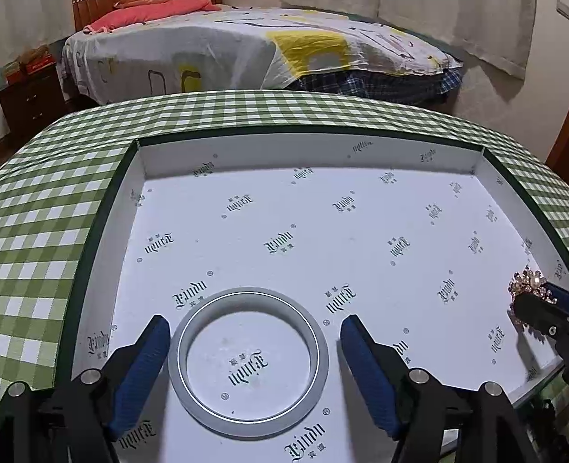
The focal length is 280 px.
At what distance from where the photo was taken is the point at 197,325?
4.81 inches

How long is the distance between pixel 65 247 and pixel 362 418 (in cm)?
20.4

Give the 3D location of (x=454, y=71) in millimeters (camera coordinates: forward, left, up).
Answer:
(1083, -901, 830)

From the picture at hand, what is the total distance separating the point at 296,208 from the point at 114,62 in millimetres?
1045

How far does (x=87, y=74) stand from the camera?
1.019m

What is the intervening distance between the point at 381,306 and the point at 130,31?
3.400ft

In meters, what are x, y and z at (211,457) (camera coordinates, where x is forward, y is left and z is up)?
(0.083, 0.027, -0.091)

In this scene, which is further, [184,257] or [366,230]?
[366,230]

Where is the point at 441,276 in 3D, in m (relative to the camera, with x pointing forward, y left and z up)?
(0.158, -0.101, -0.027)

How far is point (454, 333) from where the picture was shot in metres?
0.131

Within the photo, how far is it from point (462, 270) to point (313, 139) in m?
0.144

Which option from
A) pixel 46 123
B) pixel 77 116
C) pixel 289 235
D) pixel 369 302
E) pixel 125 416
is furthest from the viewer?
pixel 46 123

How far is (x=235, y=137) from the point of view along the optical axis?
196mm

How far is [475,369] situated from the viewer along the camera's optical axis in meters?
0.115

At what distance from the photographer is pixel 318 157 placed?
0.715ft

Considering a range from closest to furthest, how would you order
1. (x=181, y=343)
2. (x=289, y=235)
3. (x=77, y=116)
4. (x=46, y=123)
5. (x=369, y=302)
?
(x=181, y=343) → (x=369, y=302) → (x=289, y=235) → (x=77, y=116) → (x=46, y=123)

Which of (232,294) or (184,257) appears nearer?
(232,294)

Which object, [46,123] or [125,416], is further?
[46,123]

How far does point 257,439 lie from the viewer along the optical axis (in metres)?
0.091

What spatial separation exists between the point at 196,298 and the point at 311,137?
14.4 cm

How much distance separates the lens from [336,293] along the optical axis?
14.4 cm

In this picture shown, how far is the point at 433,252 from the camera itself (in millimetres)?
171

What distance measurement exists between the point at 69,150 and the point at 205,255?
0.877 ft
